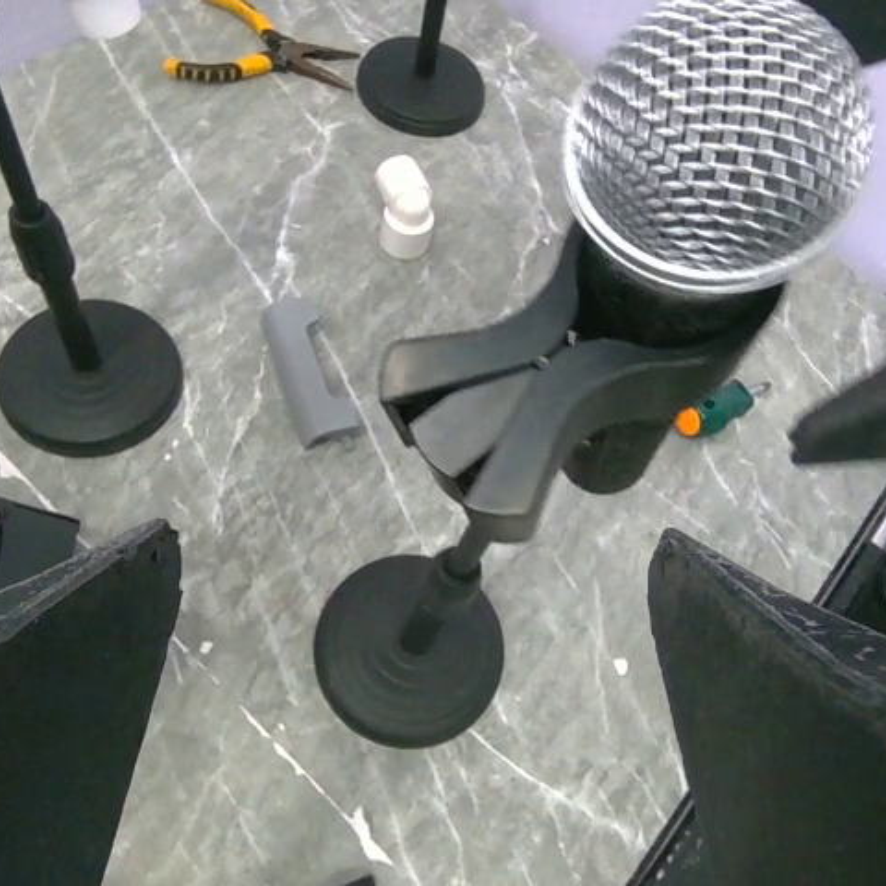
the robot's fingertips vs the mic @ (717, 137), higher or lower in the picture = Lower.
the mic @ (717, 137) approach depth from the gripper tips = 3.8 cm.
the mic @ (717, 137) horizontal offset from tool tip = Right by 4.9 cm.
